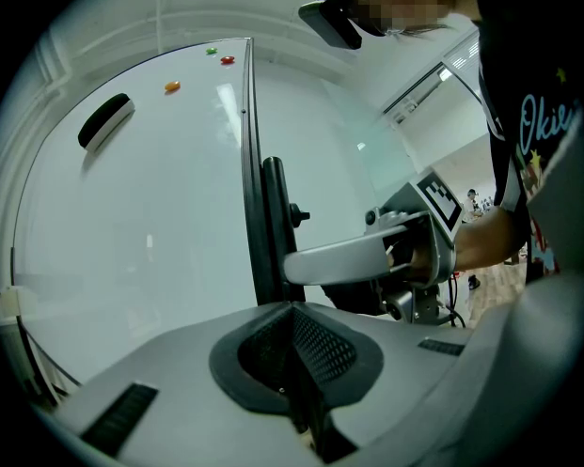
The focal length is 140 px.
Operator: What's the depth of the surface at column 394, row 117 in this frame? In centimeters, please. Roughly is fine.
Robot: 177
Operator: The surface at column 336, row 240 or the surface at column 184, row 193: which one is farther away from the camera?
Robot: surface at column 336, row 240
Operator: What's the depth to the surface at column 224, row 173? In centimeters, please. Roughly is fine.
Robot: 66
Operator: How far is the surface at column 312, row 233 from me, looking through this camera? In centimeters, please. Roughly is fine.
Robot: 77
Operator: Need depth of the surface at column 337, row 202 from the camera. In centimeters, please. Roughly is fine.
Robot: 88
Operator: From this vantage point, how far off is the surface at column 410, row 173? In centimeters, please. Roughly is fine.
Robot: 90
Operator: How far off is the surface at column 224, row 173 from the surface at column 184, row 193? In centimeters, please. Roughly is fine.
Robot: 22
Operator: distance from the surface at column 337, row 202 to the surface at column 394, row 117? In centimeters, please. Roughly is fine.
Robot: 259
